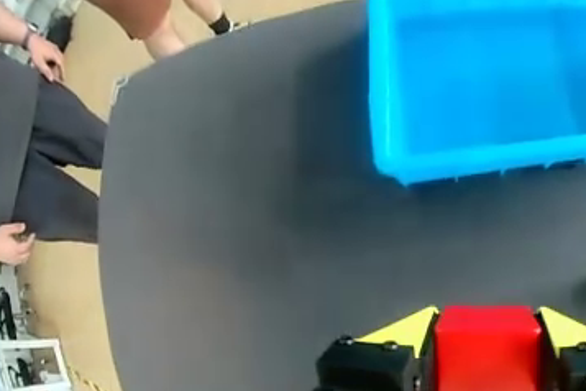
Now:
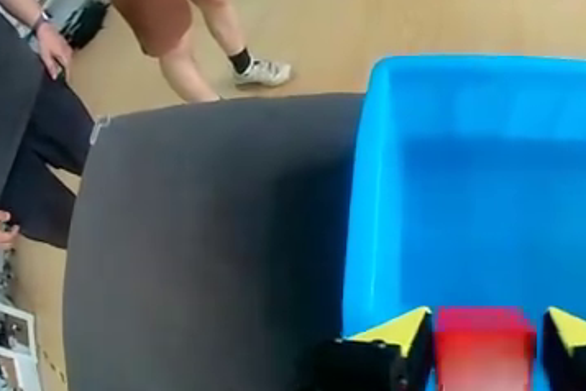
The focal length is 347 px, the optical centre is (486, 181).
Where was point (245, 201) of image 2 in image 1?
[274, 89]
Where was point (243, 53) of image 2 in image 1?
[222, 18]
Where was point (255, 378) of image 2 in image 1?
[291, 221]
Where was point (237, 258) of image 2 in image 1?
[271, 131]
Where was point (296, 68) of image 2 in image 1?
hidden
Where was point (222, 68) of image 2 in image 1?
[203, 37]
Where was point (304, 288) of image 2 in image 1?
[329, 135]
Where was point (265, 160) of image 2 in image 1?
[287, 57]
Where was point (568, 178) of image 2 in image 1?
[520, 31]
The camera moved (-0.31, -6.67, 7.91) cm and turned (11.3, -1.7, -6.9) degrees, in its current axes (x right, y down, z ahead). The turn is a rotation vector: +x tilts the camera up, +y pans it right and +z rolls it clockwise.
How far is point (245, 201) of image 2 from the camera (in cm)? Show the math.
In image 1: (274, 89)
Lens distortion: too large to triangulate
Estimated depth ≈ 20.5 cm
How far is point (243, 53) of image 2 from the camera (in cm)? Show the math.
In image 1: (222, 18)
Lens distortion: too large to triangulate
Estimated depth ≈ 98.1 cm
